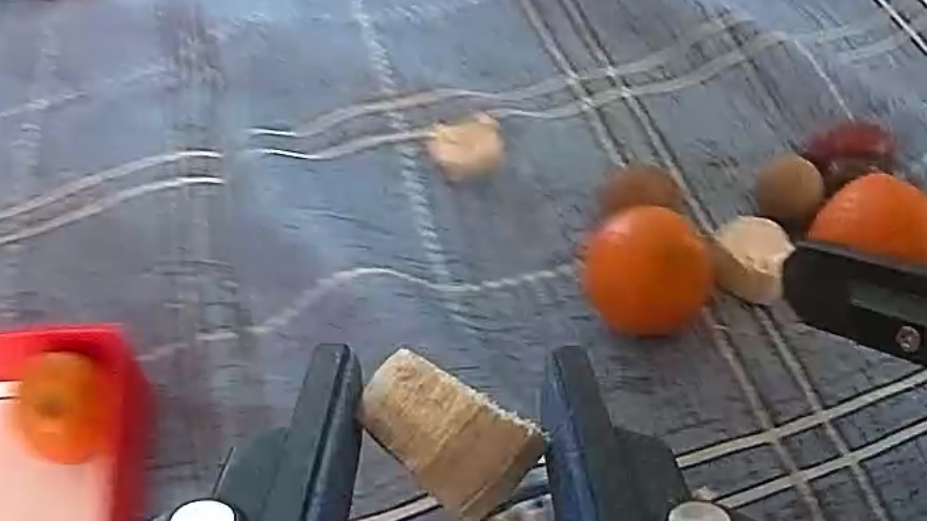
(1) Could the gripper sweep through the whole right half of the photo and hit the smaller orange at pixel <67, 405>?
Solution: no
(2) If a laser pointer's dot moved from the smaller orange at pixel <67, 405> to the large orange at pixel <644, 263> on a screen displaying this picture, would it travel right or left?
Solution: right
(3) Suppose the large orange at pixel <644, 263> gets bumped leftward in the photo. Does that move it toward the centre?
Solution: yes
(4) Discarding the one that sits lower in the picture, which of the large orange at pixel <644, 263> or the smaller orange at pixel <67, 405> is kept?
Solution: the large orange
